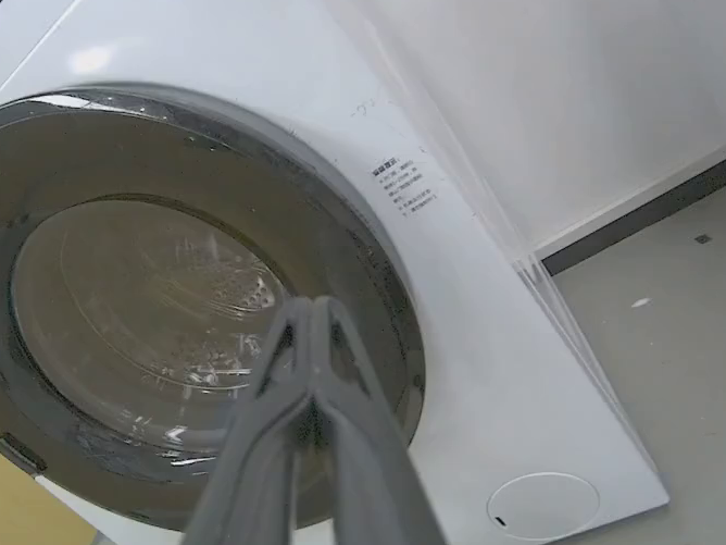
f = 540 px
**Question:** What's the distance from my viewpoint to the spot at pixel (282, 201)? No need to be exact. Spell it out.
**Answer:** three hundred seventy-five millimetres

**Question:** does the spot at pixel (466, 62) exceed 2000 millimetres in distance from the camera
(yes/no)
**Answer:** no

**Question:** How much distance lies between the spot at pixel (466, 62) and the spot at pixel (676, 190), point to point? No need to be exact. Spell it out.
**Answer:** four hundred nine millimetres

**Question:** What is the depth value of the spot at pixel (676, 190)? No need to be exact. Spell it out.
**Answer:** nine hundred thirty millimetres

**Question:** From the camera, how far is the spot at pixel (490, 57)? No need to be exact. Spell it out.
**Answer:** eight hundred thirty-eight millimetres

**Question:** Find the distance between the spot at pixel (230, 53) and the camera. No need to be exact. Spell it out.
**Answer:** three hundred seventy-three millimetres

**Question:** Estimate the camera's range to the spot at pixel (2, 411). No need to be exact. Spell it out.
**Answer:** five hundred twenty-six millimetres

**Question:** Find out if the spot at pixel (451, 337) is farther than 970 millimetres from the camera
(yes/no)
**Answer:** no

